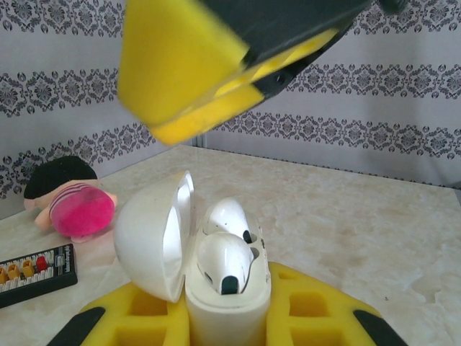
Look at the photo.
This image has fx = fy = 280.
If this photo were rotated a quarter turn counterclockwise, would the plush toy at (x=61, y=187) end up below or above the earbud at (x=225, y=256)?
Answer:
Below.
Which would a tape measure from the camera show a bigger reading for, the earbud at (x=225, y=256) or the plush toy at (x=61, y=187)?
Answer:
The plush toy.
If held right in front of the wrist camera, which would block more of the view, the plush toy at (x=61, y=187) or the earbud at (x=225, y=256)?
Answer:
The plush toy.
To push the charging case at (x=159, y=233) off the farther of the photo's left and right edges, which side of it do I poke, left or right?
Answer:
Left.
For a close-range photo scan at the same distance, which of the earbud at (x=225, y=256) or the plush toy at (x=61, y=187) would take fewer shots to cover completely?
Answer:
The earbud.
Suppose this picture is shown in an ordinary, unmirrored preview. Does the earbud at (x=225, y=256) appear on the left or right side of the plush toy at (x=61, y=187)?
Answer:
Right.
